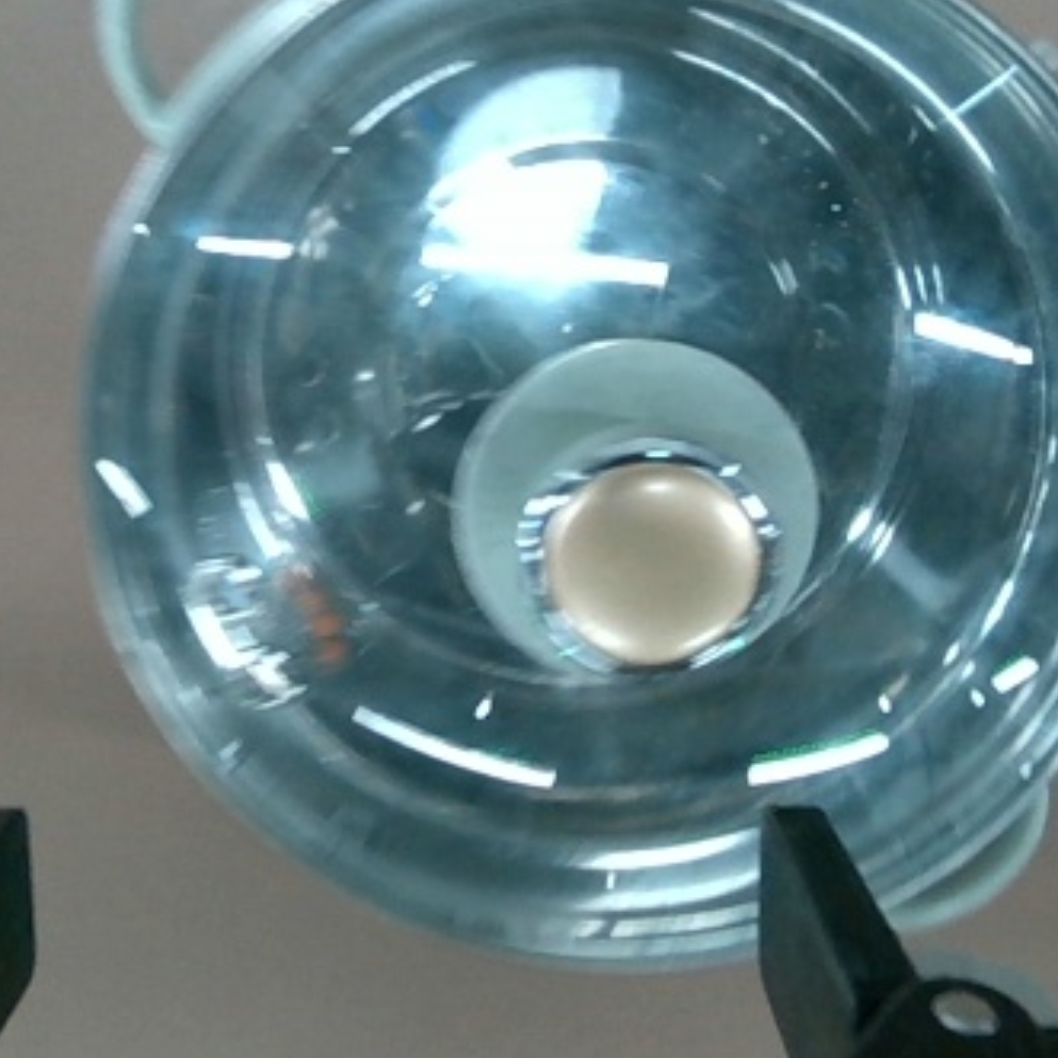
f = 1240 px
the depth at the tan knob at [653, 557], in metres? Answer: 0.218 m
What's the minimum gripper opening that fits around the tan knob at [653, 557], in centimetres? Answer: 3.7 cm
